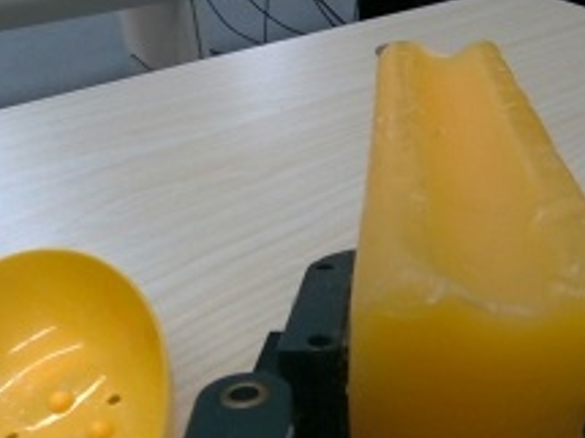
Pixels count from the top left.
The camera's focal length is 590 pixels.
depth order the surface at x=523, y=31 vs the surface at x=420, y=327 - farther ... The surface at x=523, y=31.
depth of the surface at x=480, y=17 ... 613 mm.
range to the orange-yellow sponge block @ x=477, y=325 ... 61 mm.
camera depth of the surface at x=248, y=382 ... 75 mm.
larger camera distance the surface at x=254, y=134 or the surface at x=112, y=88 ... The surface at x=112, y=88.
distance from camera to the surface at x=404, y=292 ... 64 mm.
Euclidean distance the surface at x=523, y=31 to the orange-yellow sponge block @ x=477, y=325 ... 594 mm.
